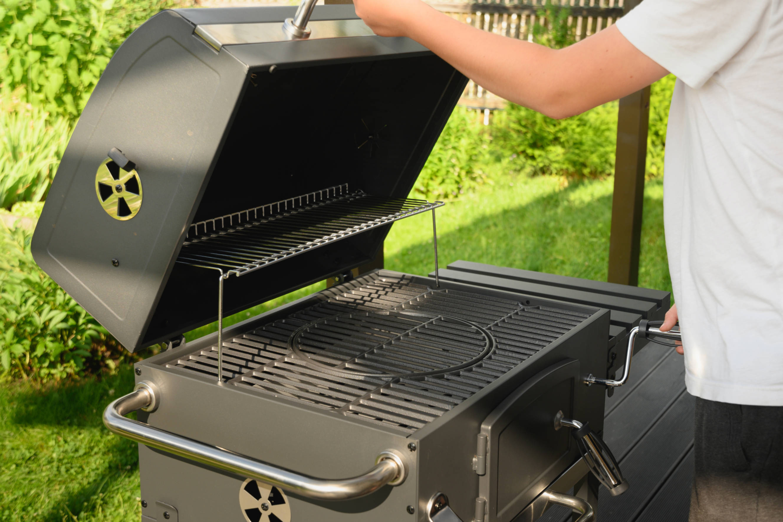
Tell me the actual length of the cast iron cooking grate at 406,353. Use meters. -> 0.61
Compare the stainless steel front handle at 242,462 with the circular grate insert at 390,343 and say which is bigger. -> stainless steel front handle
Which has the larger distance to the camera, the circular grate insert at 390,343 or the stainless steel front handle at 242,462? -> circular grate insert
